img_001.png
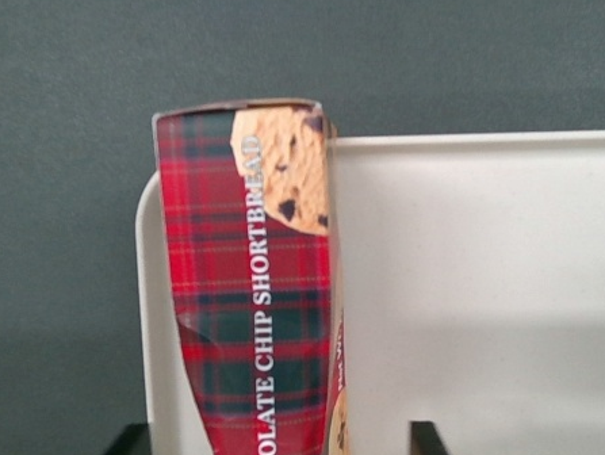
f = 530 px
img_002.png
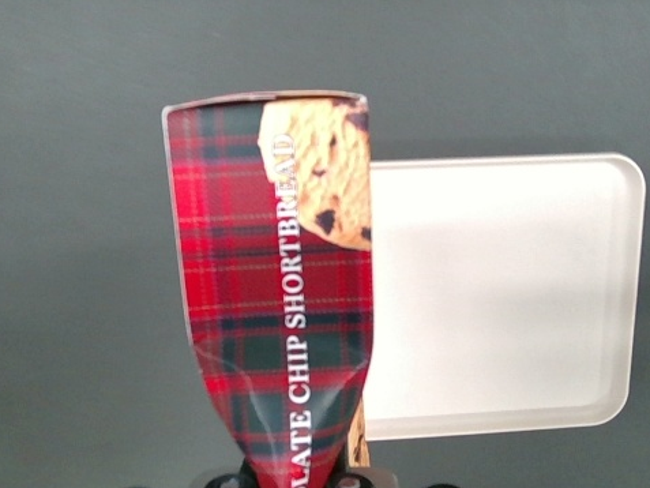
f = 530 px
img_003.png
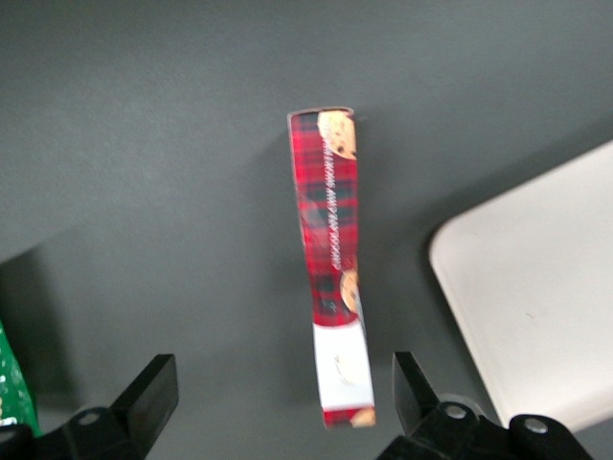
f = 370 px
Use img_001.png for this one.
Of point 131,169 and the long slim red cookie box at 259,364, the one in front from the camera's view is the long slim red cookie box at 259,364.
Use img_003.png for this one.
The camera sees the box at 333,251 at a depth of 24.9 cm.
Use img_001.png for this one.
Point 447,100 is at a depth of 21.4 cm.
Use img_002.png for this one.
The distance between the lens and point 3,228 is 48.8 cm.
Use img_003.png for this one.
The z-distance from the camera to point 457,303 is 36.0 cm.
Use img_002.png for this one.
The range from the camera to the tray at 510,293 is 50.9 cm.
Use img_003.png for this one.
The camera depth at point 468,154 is 33.0 cm.
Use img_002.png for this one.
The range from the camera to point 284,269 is 11.1 cm.
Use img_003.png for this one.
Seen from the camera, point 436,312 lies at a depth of 36.6 cm.
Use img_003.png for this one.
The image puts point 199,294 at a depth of 35.4 cm.
